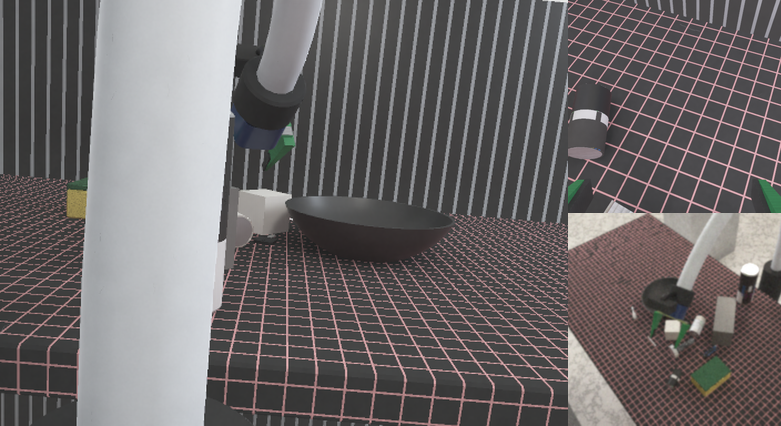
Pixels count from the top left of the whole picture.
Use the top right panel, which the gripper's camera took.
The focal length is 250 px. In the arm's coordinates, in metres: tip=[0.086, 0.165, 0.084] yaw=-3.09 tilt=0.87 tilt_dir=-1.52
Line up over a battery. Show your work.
Battery: at (588, 122)
Where the gripper would land if lowered straight down: (679, 208)
Gap right in the image ≈ -0.061 m
Gap up in the image ≈ 0.051 m
Image right, in the arm's axes = (cos(yaw), sin(yaw)) = (cos(-3.09), sin(-3.09)) = (-0.999, -0.052)
Image up, in the arm's axes = (-sin(yaw), cos(yaw)) = (0.052, -0.999)
Move = gap right × image right + gap up × image up = -0.061 × (-0.999, -0.052) + 0.051 × (0.052, -0.999) = (0.064, -0.048) m
Goal = tip + move = (0.086, 0.165) + (0.064, -0.048) = (0.150, 0.117) m
Distance to move = √(0.064² + (-0.048)²) = 0.080 m
Lined up already (within 0.02 m)? 0.080 ≥ 0.02, so no
